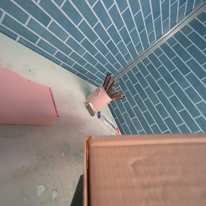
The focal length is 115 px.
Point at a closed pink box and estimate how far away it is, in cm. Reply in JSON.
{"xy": [20, 105], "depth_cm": 25.3}
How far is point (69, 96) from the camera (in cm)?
50.7
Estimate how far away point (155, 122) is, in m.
0.729
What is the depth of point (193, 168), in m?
0.054
